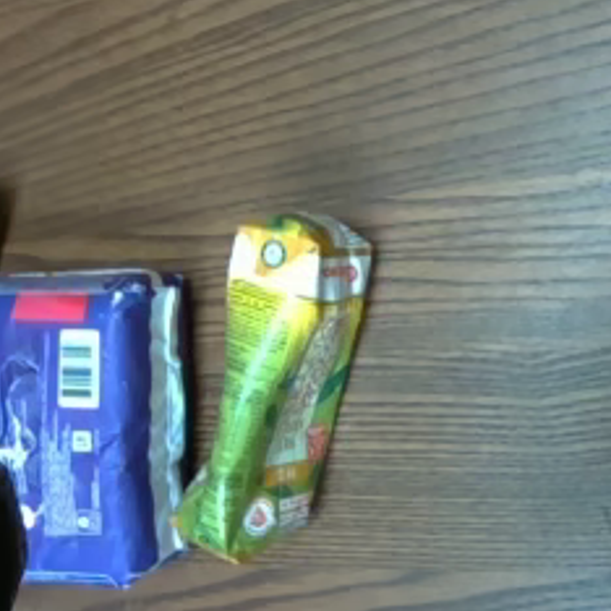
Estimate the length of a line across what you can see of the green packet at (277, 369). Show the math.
Actual span ≈ 14.2 cm
Edges: (235, 561), (312, 216)
Apparent span = √((312 - 235)² + (561 - 216)²) = 353 px
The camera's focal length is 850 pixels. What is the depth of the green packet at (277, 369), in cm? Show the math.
Distance = focal length × actual span / apparent span = 850 × 14.2 / 353 = 34.2 cm
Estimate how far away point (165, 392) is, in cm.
38.3
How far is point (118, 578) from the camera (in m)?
0.357
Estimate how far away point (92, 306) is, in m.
0.363
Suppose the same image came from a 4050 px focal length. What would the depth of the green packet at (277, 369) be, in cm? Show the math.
Distance = focal length × actual span / apparent span = 4050 × 14.2 / 353 = 162.9 cm
